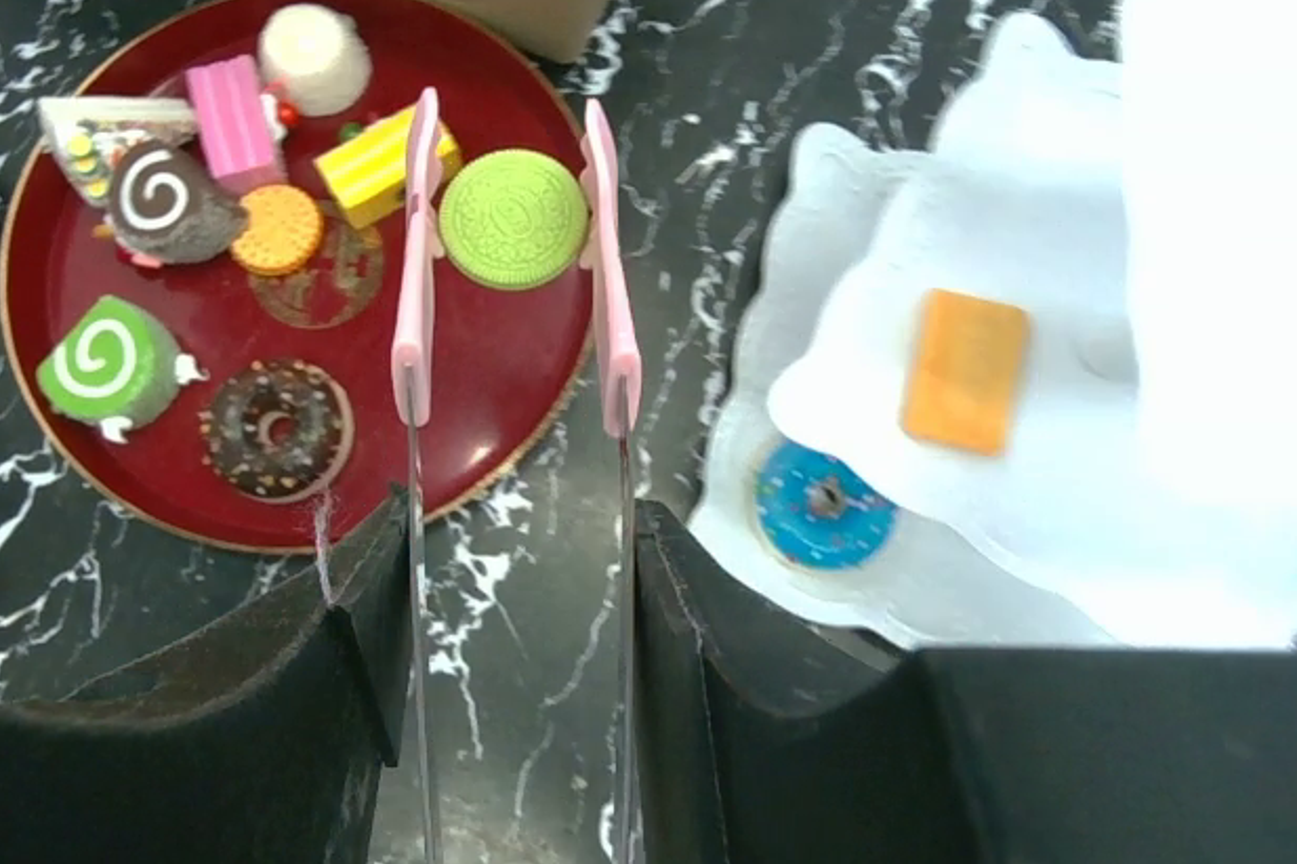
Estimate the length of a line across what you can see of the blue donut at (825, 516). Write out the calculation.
Actual size ≈ 6.3 cm
Opposite edges: (762, 467), (868, 556)
Size in the image = √((868 - 762)² + (556 - 467)²) = 138 px
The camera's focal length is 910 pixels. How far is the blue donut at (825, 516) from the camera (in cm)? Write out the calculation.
Distance from the camera = focal length × actual size / size in the image = 910 × 6.3 / 138 = 41.5 cm
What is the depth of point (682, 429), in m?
0.46
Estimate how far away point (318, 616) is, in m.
0.09
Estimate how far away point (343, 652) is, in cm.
9.2
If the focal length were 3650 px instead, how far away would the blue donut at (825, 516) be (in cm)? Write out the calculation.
Distance from the camera = focal length × actual size / size in the image = 3650 × 6.3 / 138 = 166.6 cm
